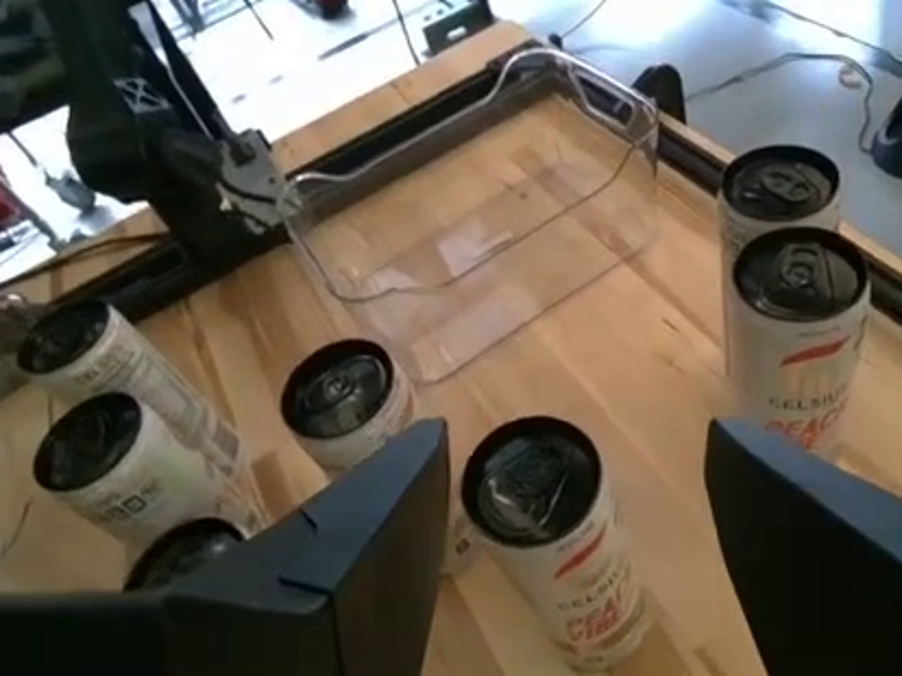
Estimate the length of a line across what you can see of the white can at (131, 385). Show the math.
True size ≈ 15.2 cm
Opposite edges: (42, 321), (238, 463)
Apparent size = √((238 − 42)² + (463 − 321)²) = 242 px
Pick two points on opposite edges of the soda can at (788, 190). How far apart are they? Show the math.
True size ≈ 5.9 cm
Opposite edges: (719, 216), (838, 173)
Apparent size = √((838 − 719)² + (216 − 173)²) = 127 px
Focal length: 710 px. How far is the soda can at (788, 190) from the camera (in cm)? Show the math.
Distance = focal length × true size / apparent size = 710 × 5.9 / 127 = 33.0 cm
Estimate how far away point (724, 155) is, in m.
0.577
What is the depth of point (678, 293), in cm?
51.1
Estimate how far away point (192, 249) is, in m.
0.635
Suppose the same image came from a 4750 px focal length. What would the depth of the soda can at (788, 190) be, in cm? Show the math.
Distance = focal length × true size / apparent size = 4750 × 5.9 / 127 = 220.7 cm
